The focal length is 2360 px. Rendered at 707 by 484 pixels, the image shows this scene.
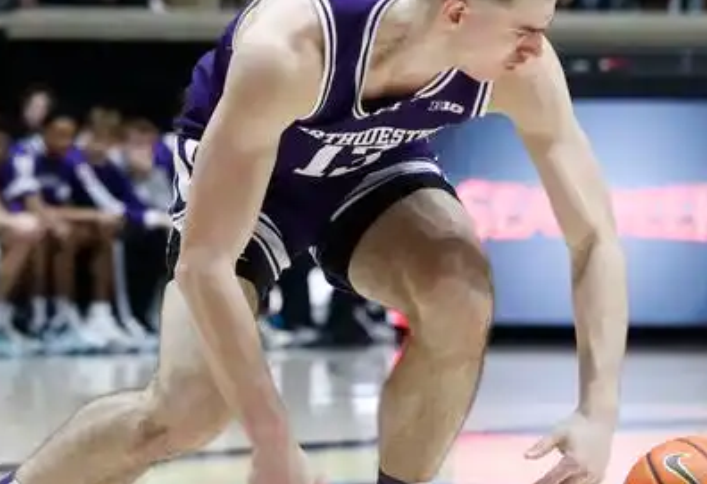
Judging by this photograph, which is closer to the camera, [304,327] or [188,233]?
[188,233]

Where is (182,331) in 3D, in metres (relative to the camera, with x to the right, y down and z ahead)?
(-0.35, 0.18, 4.87)

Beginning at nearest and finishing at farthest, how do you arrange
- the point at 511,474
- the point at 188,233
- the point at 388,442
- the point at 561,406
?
the point at 188,233
the point at 388,442
the point at 511,474
the point at 561,406

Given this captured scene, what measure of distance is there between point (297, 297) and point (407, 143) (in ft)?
42.4

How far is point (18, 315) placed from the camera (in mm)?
17588

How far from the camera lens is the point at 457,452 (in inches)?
361

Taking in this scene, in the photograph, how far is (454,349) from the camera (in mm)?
4953

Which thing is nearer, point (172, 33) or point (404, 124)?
point (404, 124)

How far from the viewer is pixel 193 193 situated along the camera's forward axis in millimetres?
4343

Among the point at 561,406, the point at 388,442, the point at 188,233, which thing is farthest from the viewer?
the point at 561,406

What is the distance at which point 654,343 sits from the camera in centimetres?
1733

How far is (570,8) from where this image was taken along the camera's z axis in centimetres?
1929

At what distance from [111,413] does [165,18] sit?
47.6 feet

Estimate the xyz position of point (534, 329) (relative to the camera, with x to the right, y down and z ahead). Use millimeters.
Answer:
(1312, 633, 17084)

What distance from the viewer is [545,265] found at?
16.8 metres

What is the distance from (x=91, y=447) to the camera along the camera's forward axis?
4981 mm

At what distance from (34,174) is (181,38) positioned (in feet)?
9.19

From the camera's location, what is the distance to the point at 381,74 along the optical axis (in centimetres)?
472

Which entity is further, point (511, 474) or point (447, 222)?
point (511, 474)

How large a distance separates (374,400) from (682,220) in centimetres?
536

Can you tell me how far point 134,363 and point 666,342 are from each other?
13.7ft

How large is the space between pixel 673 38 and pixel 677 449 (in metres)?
14.1

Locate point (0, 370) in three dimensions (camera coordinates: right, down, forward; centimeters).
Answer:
(-217, 79, 1454)
